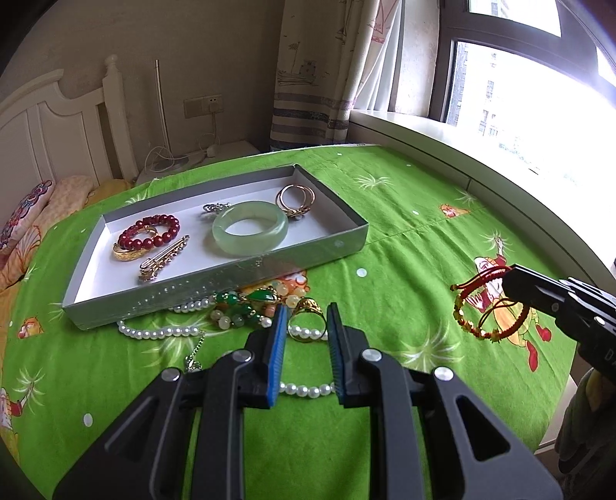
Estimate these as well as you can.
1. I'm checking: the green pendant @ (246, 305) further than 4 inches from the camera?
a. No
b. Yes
b.
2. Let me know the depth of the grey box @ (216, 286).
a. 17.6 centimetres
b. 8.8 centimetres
a.
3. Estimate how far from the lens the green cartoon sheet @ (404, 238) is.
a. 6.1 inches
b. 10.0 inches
b.
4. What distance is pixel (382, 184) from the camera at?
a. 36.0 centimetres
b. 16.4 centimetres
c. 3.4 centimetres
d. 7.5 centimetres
a.
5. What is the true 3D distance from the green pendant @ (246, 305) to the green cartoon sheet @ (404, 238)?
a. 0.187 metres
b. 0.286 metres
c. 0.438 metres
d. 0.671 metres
a.
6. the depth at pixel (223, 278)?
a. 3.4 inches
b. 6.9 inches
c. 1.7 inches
b.
